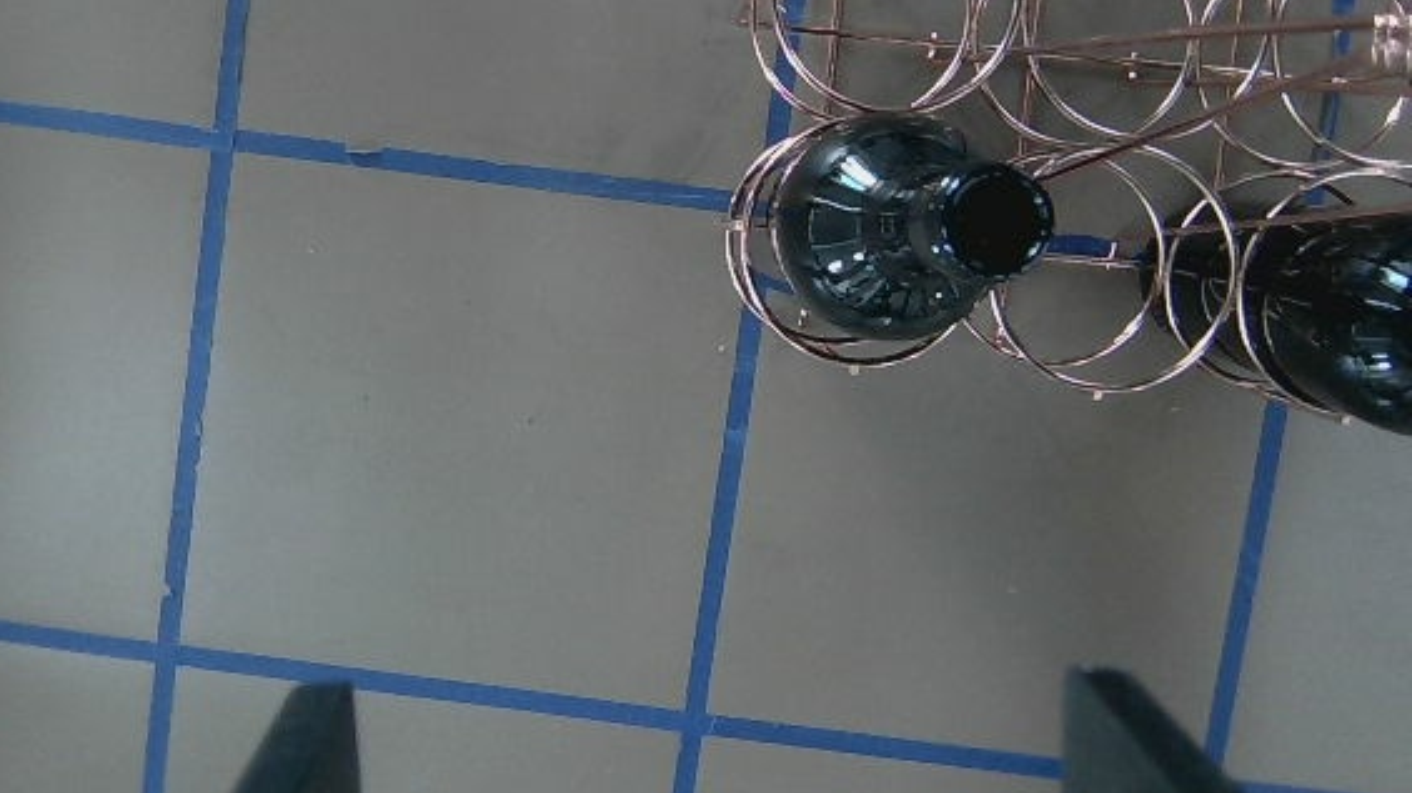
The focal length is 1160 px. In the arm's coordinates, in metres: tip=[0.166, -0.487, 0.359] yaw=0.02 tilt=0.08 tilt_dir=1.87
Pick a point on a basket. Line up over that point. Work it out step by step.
Basket: at (1112, 63)
Going straight down, the gripper lands at: (664, 387)
Error right in the picture ≈ 0.198 m
Error up in the picture ≈ 0.139 m
Picture right, in the arm's axes = (cos(yaw), sin(yaw)) = (cos(0.02), sin(0.02)) = (1.000, 0.020)
Picture up, in the arm's axes = (-sin(yaw), cos(yaw)) = (-0.020, 1.000)
Move = error right × picture right + error up × picture up = 0.198 × (1.000, 0.020) + 0.139 × (-0.020, 1.000) = (0.195, 0.143) m
Goal = tip + move = (0.166, -0.487) + (0.195, 0.143) = (0.361, -0.344) m
Length of the move = √(0.195² + 0.143²) = 0.242 m
Lined up before the move (within 0.02 m)? 0.242 ≥ 0.02, so no
